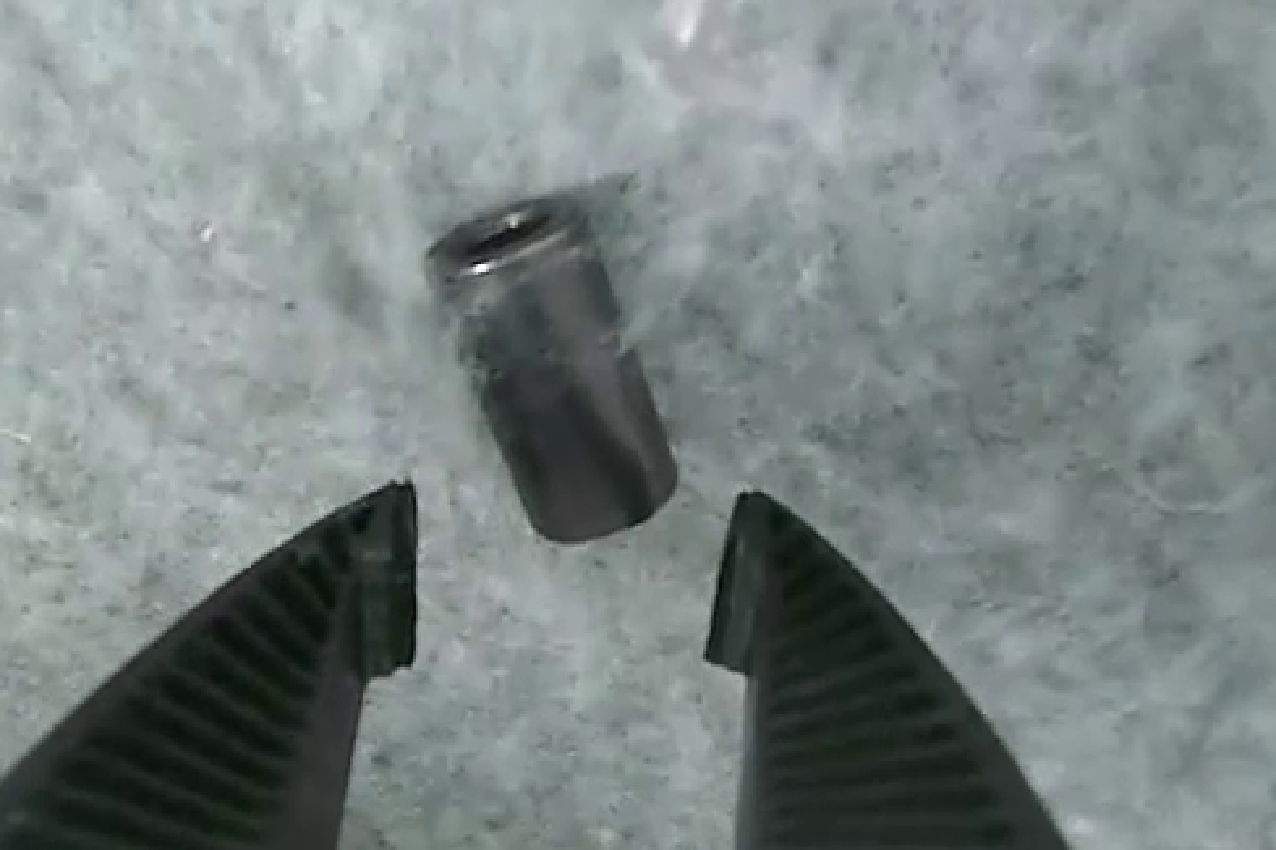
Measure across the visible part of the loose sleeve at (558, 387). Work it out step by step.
Real size ≈ 3.8 cm
Edge pixels: (521, 202), (589, 541)
Size in pixels = sqrt((589 - 521)^2 + (541 - 202)^2) = 346 px
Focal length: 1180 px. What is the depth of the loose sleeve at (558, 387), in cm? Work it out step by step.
Depth = focal length * real size / size in pixels = 1180 * 3.8 / 346 = 13.0 cm
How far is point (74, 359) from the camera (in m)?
0.138
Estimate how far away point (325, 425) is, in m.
0.142
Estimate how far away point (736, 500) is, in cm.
13.3
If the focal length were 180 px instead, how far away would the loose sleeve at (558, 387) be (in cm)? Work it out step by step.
Depth = focal length * real size / size in pixels = 180 * 3.8 / 346 = 2.0 cm
